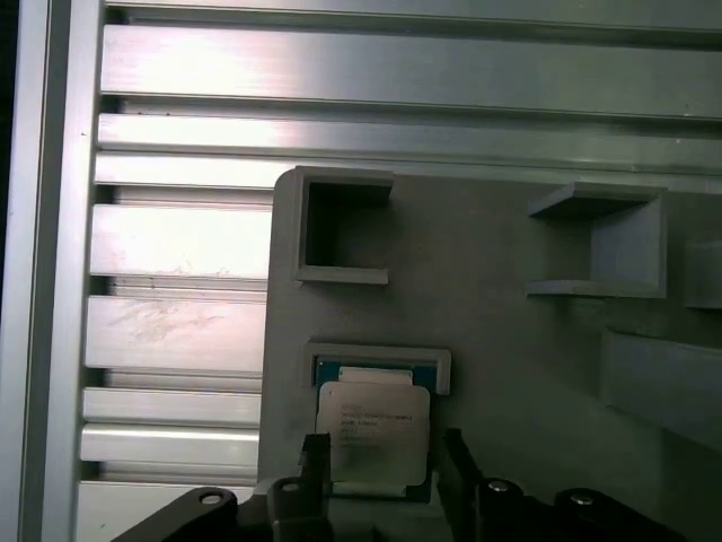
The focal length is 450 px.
Operator: Which sits further from the lens, the point at (293, 264) or the point at (54, 36)?
Robot: The point at (54, 36)
Operator: The point at (339, 361) is how far from the camera?
Robot: Approximately 174mm
Operator: i need the depth for the point at (213, 35)
Robot: Approximately 197mm
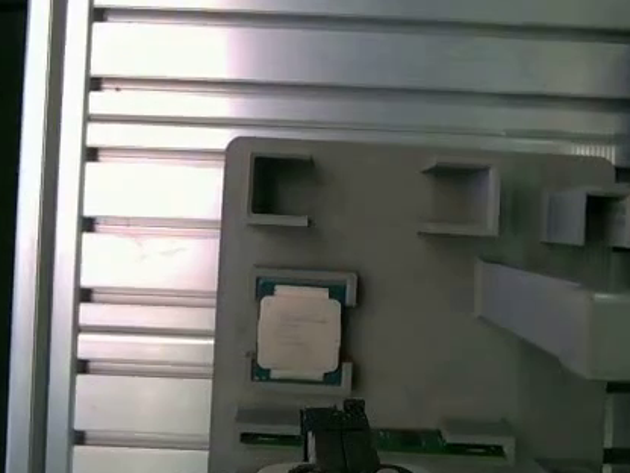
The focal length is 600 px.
Operator: Which sits further from the lens, the point at (14, 78) or the point at (240, 335)?
Robot: The point at (14, 78)
Operator: The point at (356, 250) is how far from the camera?
Robot: Approximately 334mm
Operator: i need the depth for the point at (205, 429)
Robot: Approximately 341mm
